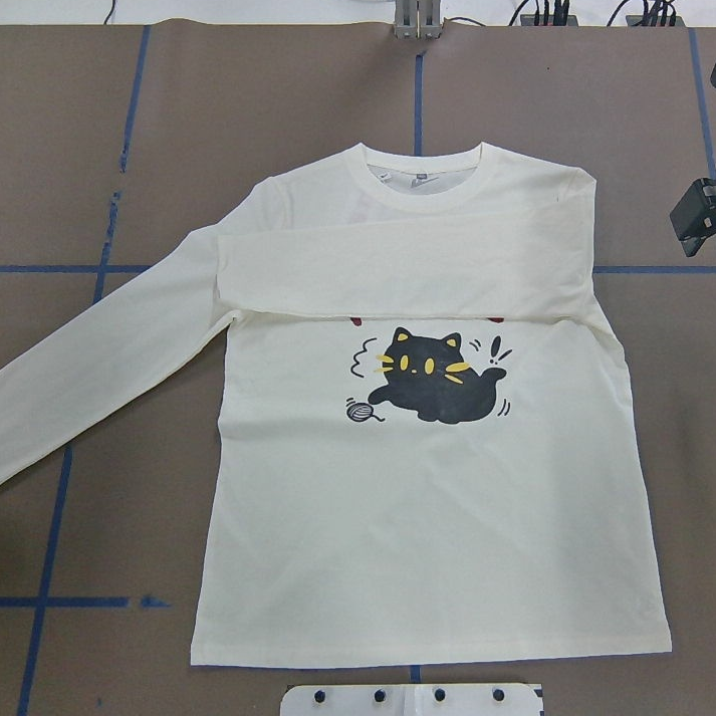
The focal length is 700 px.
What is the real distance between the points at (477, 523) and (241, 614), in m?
0.27
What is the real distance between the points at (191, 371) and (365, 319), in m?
0.22
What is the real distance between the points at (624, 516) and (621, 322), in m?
0.24
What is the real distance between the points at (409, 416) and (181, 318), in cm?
31.0
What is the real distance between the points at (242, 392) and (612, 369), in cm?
44.4
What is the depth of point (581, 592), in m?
0.76
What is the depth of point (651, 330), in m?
0.87
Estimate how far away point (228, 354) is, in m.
0.85
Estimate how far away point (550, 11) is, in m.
1.12
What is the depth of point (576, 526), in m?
0.79
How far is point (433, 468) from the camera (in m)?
0.80
